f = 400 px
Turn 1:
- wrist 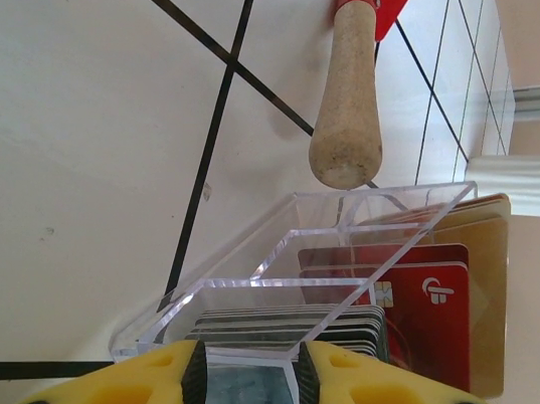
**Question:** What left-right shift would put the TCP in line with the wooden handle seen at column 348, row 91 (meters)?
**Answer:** 0.032 m right

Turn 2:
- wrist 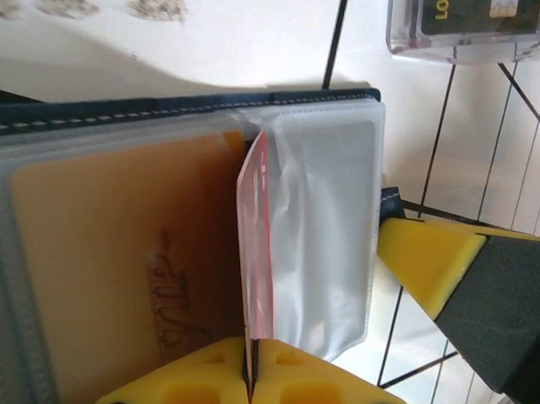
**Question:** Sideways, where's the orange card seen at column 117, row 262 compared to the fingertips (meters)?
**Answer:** 0.028 m left

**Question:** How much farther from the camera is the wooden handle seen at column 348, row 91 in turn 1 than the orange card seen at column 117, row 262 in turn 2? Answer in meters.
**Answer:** 0.047 m

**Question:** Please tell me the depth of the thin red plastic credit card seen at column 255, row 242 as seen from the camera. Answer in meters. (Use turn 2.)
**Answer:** about 0.101 m

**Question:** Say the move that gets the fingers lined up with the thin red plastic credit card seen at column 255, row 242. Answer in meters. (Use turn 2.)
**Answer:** 0.001 m right, 0.021 m up

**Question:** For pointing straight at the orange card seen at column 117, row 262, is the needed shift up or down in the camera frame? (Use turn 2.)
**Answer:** up

